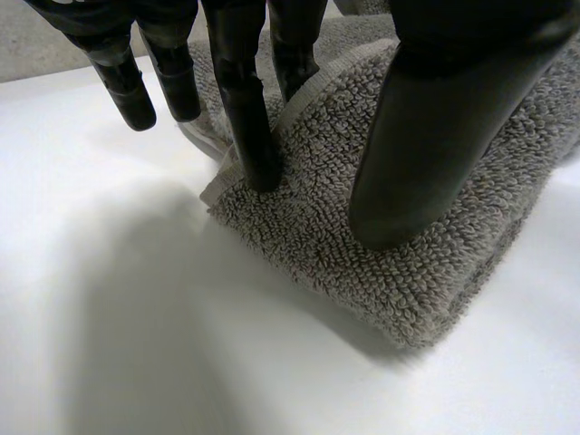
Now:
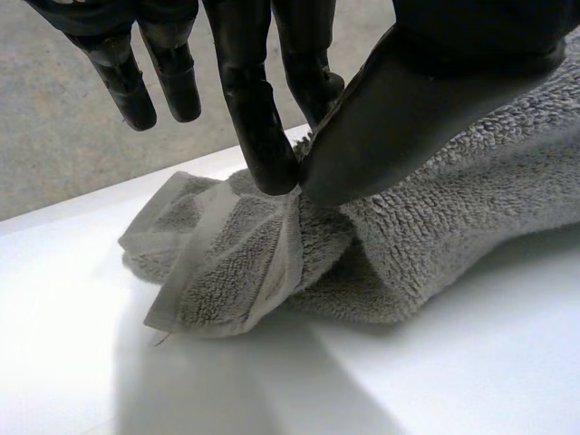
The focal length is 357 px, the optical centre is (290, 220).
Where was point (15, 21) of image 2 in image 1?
out of view
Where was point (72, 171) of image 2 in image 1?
out of view
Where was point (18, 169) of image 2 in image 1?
out of view
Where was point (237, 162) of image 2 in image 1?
hidden
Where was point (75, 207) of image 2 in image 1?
out of view
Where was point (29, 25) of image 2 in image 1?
out of view
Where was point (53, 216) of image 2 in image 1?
out of view
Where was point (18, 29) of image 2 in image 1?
out of view
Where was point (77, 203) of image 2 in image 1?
out of view
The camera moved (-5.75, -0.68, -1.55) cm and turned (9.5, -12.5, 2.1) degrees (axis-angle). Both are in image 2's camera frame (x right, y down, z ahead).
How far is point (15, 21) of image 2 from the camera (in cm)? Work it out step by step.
Same point in image 1: out of view, so can't triangulate
Depth ≈ 51.0 cm
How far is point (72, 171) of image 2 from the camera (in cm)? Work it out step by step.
Same point in image 1: out of view, so can't triangulate
Depth ≈ 59.7 cm
